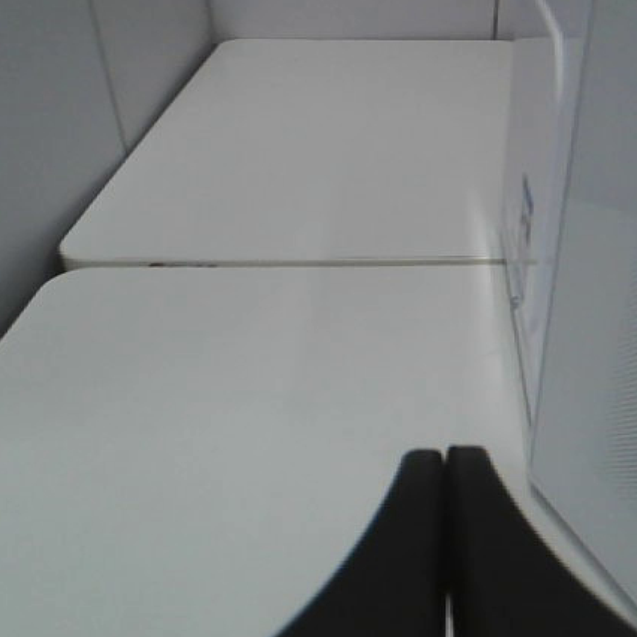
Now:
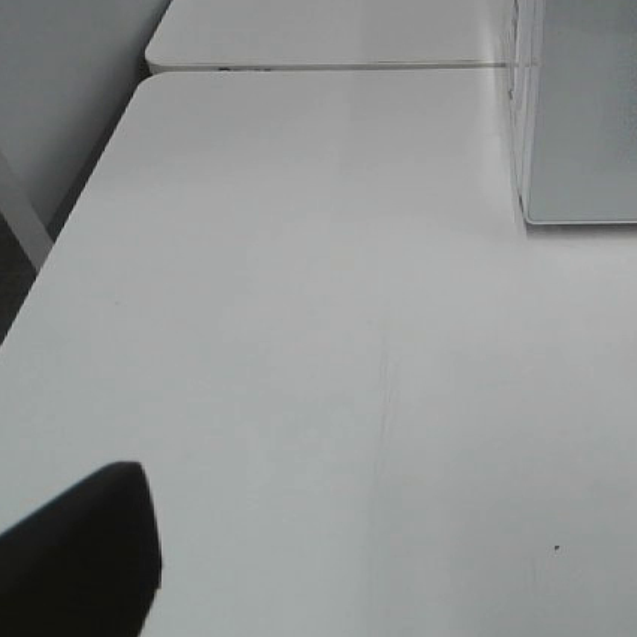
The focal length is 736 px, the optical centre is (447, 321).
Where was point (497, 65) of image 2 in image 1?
[494, 261]
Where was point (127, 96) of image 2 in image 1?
[25, 300]
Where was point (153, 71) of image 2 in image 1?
[67, 266]
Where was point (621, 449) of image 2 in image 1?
out of view
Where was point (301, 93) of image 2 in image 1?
[250, 295]
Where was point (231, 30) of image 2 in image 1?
[173, 218]
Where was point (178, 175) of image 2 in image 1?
[68, 411]
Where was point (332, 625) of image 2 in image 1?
out of view
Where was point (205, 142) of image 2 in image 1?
[114, 362]
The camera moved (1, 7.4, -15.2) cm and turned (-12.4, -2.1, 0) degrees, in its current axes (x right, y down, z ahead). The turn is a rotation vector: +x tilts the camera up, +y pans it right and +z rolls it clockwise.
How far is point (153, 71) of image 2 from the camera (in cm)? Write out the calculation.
Match in image 1: (67, 266)
Lens distortion: small
With the camera's turn undone = (67, 266) rotated by (12.4, 2.1, 0) degrees = (86, 103)
Disparity in x = 86 - 153 = -67 px
Pixels from centre = 86 - 447 = -361 px
Depth = (focal length · move right - pixels from centre · move ahead) / disparity = (736 · 1 - (-361) · (-15.2)) / (-67) = (736 - 5487.2) / (-67) = -4751.2 / (-67) = 70.9 cm
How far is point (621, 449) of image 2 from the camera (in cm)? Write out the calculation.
Match in image 1: out of view, so can't triangulate
Estimated depth ≈ 41.9 cm
